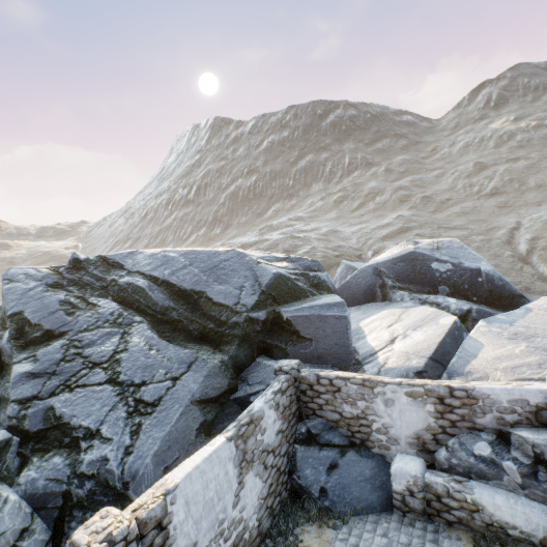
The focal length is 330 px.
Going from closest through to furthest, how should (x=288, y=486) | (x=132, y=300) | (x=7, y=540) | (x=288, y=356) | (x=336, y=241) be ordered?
(x=7, y=540) → (x=288, y=486) → (x=288, y=356) → (x=132, y=300) → (x=336, y=241)

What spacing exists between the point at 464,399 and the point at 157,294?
410 inches

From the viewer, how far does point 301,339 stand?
1172cm

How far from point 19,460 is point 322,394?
28.7 ft

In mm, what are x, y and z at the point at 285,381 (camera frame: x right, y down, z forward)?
(308, 2990, 9052)

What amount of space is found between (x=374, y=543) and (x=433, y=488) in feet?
5.88

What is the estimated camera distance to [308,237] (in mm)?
43724

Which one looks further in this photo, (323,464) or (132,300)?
(132,300)

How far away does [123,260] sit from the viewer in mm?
14131

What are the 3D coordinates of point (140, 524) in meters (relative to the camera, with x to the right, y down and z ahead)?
(-2.02, 3.80, 4.83)

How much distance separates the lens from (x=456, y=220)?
42.5 metres

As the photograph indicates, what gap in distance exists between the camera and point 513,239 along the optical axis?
3430 centimetres

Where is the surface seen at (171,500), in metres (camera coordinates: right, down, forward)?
(-1.71, 3.79, 5.35)

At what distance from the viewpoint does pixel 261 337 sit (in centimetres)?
1186

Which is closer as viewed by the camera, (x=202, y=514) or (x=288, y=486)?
(x=202, y=514)

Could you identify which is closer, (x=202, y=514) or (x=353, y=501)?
(x=202, y=514)

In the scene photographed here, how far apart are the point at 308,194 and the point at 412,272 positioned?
6025 cm

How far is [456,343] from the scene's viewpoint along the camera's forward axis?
457 inches

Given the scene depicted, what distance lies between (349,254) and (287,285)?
2259cm

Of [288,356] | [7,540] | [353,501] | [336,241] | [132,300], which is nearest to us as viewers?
[7,540]

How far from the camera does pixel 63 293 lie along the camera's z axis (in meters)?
12.6

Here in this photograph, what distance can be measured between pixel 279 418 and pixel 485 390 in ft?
15.9

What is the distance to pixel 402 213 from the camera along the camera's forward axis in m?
47.8
